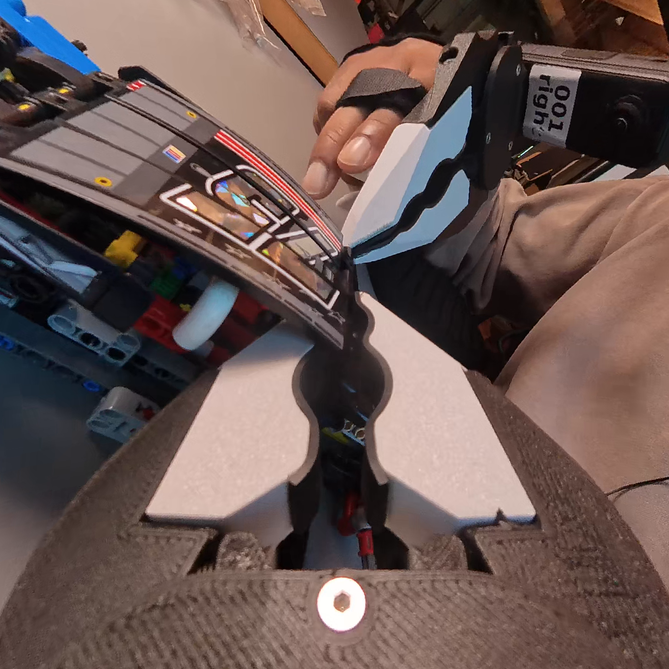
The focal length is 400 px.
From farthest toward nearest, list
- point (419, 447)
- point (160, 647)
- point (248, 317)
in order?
point (248, 317) → point (419, 447) → point (160, 647)

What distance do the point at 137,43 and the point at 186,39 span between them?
72 mm

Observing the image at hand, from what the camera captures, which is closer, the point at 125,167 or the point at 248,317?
the point at 125,167

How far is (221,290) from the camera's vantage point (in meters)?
0.101

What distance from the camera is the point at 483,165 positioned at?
0.217 meters

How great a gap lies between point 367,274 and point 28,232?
27.0 centimetres

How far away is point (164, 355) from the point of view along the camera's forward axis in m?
0.126

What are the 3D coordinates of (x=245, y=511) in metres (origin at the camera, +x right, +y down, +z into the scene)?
(-0.014, 0.029, 0.065)

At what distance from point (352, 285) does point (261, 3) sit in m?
0.513

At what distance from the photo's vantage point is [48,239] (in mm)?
84

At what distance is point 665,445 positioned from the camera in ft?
0.842

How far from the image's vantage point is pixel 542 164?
7.053 feet

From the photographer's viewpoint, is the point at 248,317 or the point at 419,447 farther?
the point at 248,317

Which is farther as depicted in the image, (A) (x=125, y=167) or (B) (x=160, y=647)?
(A) (x=125, y=167)

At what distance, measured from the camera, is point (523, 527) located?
62mm

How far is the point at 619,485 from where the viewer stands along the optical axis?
263 mm

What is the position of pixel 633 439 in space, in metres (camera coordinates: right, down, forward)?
(0.210, 0.074, 0.271)

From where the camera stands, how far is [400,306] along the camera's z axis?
0.317 metres

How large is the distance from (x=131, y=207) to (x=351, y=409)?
0.298 ft

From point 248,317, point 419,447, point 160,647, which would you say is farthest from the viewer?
point 248,317

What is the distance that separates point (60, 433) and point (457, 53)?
0.214 meters

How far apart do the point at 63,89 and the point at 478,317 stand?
1.569 ft

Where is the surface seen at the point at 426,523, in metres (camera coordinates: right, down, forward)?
(0.016, 0.032, 0.067)
